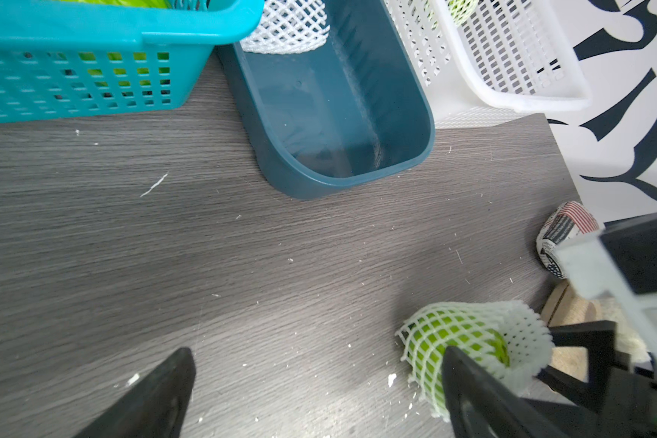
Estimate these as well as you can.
Does the end effector need a leftward or rightward shift to align with the teal basket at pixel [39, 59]? Answer: From what I can see, left.
How far does the TCP still need to travel forward to reach the level of the teal basket? Answer: 6.7 cm along the approach axis.
In the gripper's own coordinates, how far up or down is the teal basket from its approach axis? Answer: Moving 9.6 cm up aligns it.
